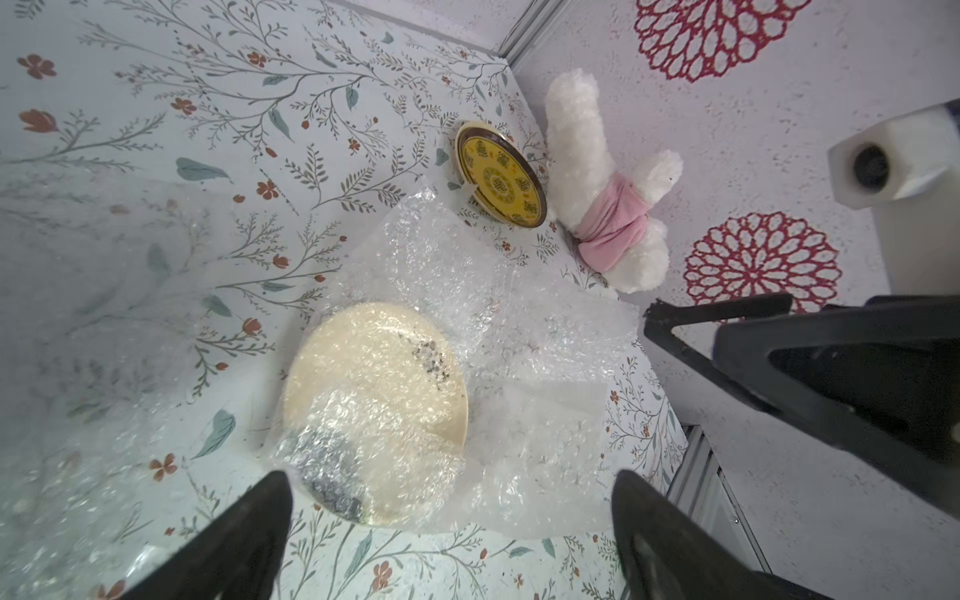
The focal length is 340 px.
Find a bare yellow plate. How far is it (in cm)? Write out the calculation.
Position in the image: (501, 173)
Endpoints: (461, 127), (535, 227)
Span in pixels = √((535 - 461)² + (227 - 127)²) = 124 px
Actual span ≈ 15.4 cm
Distance = focal length × actual span / span in pixels = 340 × 15.4 / 124 = 42.2 cm
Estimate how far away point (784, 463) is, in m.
0.522
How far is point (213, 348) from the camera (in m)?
0.219
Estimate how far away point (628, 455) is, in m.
0.440
